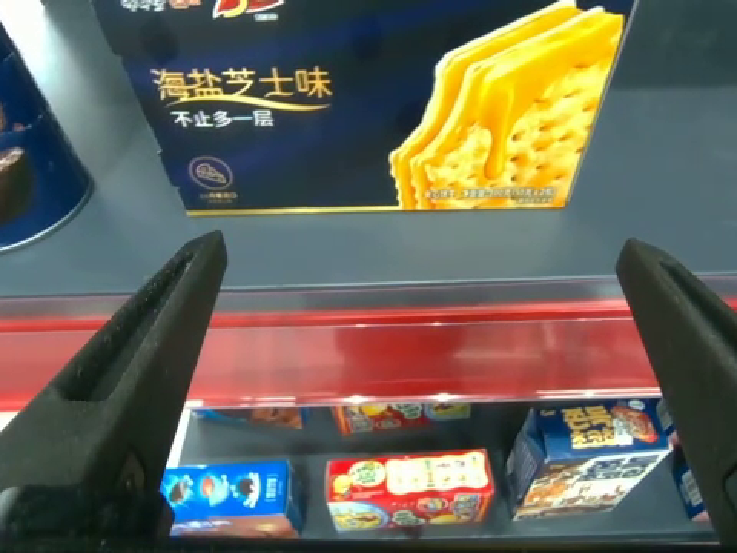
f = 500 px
- the point at x=465, y=240 observed depth (metres): 0.194
- lens-to-point at x=398, y=443 distance (metres): 0.523
- straight-line distance the point at x=398, y=443 to the point at x=495, y=429 (metres): 0.103
- camera range gap the point at x=495, y=429 over the point at x=17, y=524 (metres): 0.459
- direct distance the point at x=470, y=146–the point at x=536, y=297 (metres): 0.059
